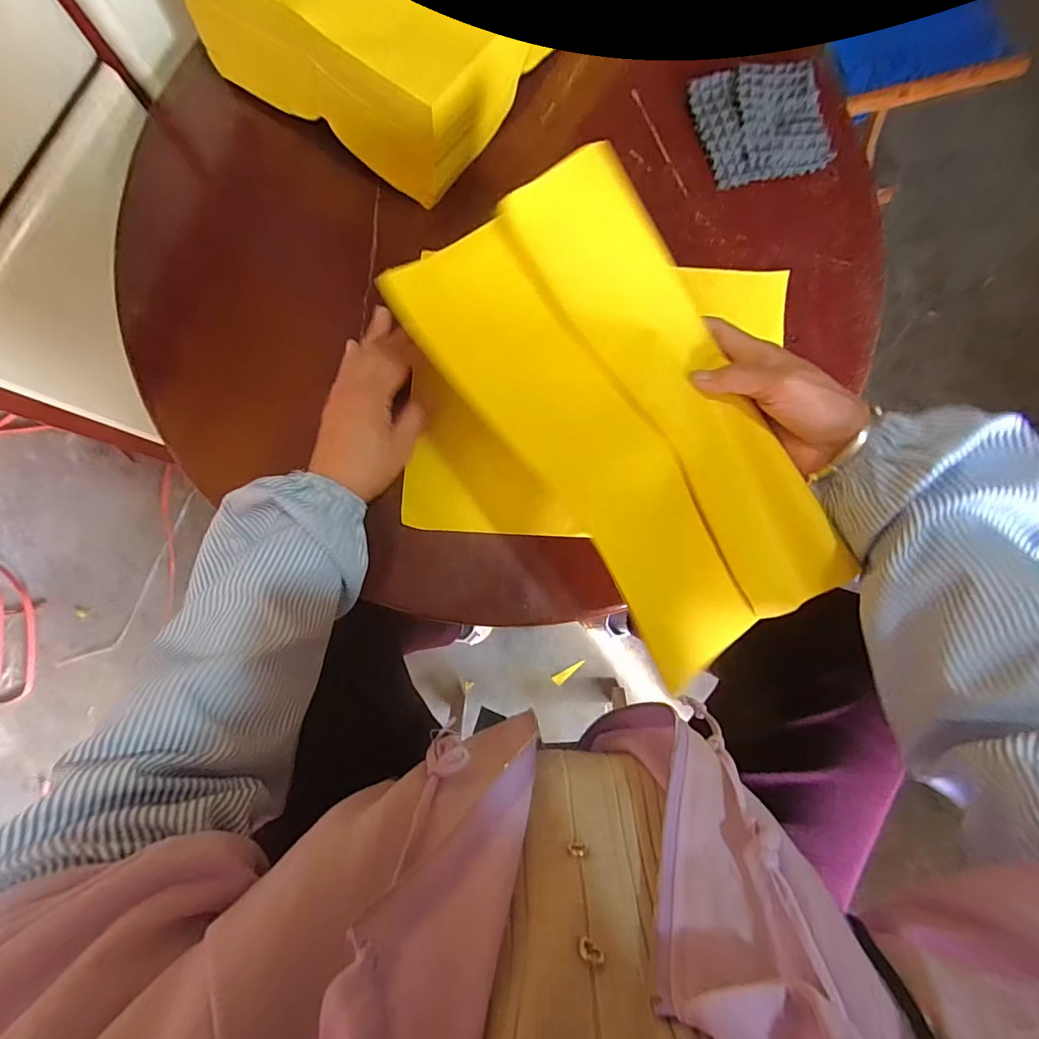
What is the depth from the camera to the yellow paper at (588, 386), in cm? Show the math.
Edges: (508, 195), (779, 618)
Physical size parallel to the image plane ≈ 35.0 cm
Size in the image = √((779 − 508)² + (618 − 195)²) = 502 px
Focal length ≈ 470 px
Depth = focal length × physical size / size in the image = 470 × 35.0 / 502 = 32.8 cm
